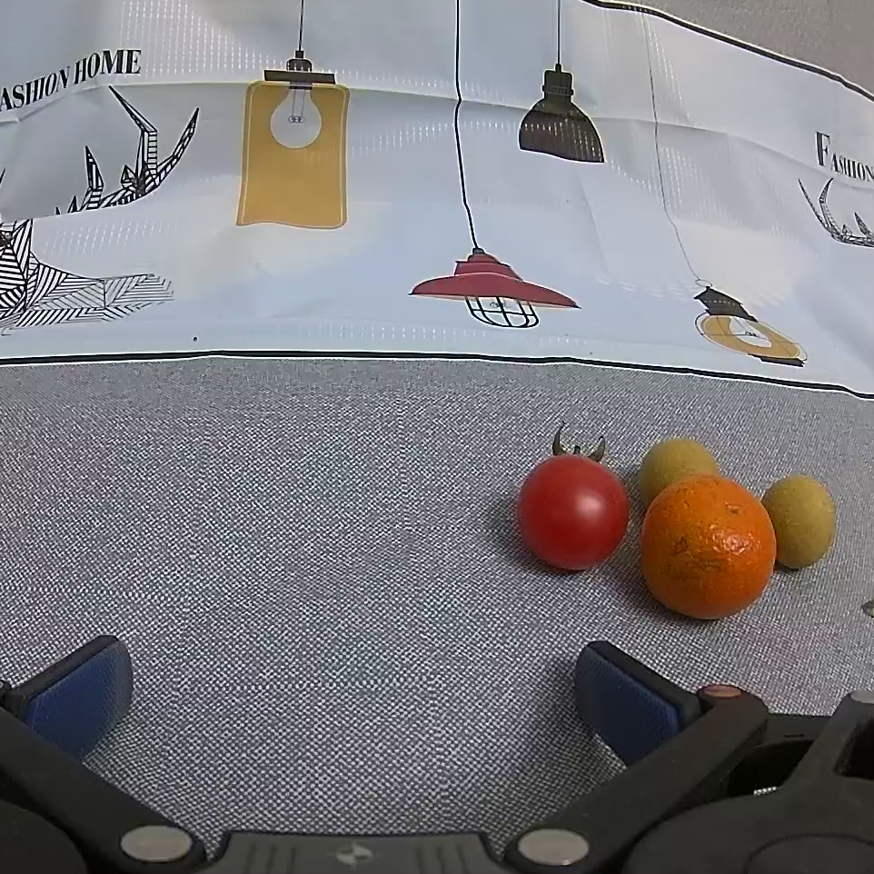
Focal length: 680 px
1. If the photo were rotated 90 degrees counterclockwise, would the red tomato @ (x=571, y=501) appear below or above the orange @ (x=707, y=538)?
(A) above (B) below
B
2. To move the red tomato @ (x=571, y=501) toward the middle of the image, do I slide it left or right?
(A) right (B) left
B
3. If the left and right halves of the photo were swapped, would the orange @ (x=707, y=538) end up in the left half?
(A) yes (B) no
A
